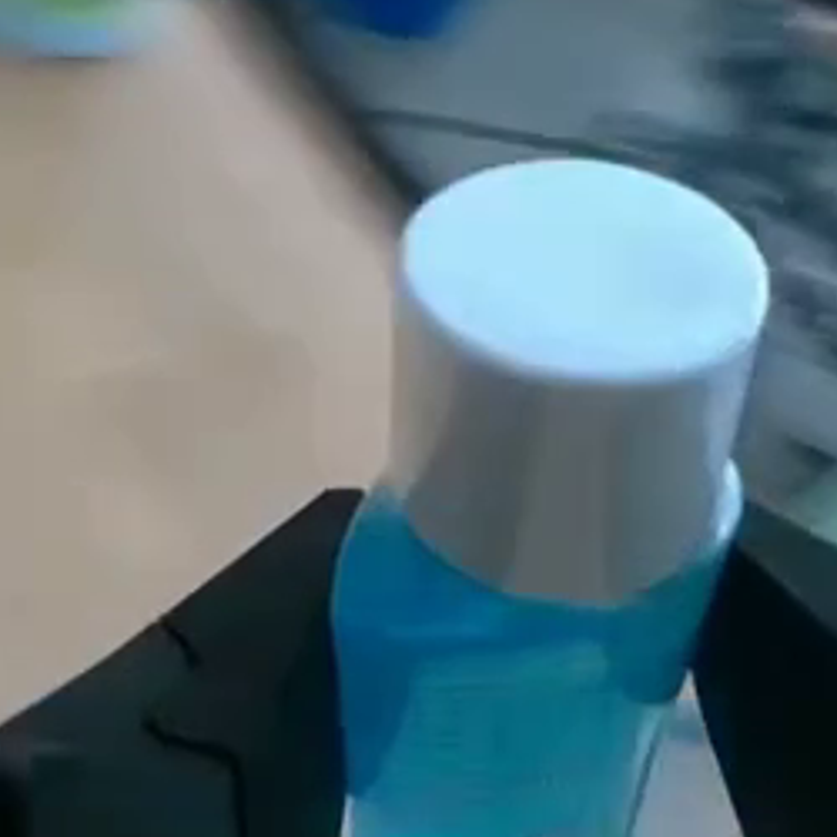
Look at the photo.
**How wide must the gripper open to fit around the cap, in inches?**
0.9

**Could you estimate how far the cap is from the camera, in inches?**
2.7

